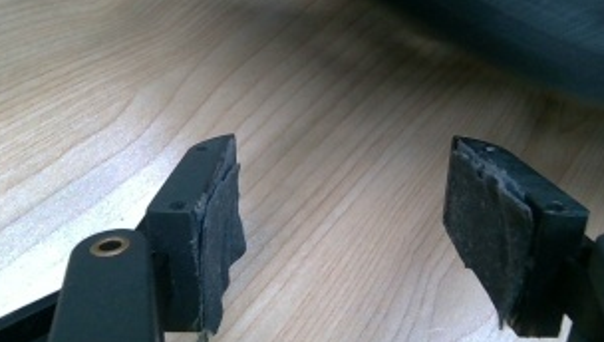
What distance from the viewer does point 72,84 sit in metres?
0.142

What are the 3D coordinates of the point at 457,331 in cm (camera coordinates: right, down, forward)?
(5.3, 5.4, 14.7)

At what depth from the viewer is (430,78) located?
191 millimetres

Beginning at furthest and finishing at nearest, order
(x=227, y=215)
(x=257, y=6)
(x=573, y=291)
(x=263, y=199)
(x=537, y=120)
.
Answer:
(x=537, y=120) > (x=257, y=6) > (x=263, y=199) > (x=227, y=215) > (x=573, y=291)

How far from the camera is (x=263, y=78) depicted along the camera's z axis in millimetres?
165

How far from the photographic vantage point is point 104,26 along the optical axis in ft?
0.506

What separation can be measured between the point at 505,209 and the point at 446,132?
0.350 feet

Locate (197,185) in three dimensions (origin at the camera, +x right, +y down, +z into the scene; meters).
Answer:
(-0.019, 0.003, 0.079)

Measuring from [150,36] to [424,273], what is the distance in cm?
13.1

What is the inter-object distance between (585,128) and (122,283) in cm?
22.2

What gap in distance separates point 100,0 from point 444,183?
148mm

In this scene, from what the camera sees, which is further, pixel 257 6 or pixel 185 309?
pixel 257 6

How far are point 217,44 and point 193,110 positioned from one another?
3.1 cm

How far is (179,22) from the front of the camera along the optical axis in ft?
0.540

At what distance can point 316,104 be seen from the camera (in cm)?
16.7

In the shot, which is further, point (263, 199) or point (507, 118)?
point (507, 118)

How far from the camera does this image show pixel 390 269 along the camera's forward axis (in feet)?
0.487

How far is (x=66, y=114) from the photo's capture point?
0.137m

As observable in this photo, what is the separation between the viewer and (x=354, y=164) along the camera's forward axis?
16.1cm

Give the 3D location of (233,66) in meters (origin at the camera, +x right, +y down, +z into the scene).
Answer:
(-0.026, -0.040, 0.163)

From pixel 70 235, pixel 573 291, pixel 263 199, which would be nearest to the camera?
pixel 573 291

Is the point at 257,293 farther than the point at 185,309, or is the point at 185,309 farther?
the point at 257,293

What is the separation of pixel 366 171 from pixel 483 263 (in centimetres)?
7.6
